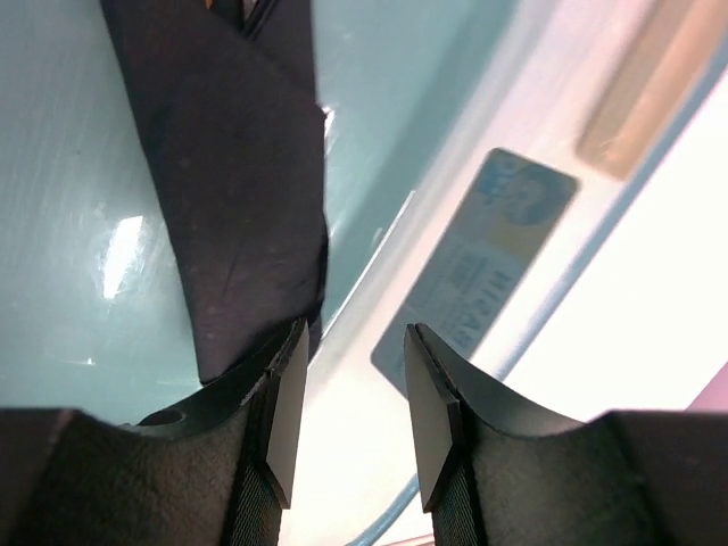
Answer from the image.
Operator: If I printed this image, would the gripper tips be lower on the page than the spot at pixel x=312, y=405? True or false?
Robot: False
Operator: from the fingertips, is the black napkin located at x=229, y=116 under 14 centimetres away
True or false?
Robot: True
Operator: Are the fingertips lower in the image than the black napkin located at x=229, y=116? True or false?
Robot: True
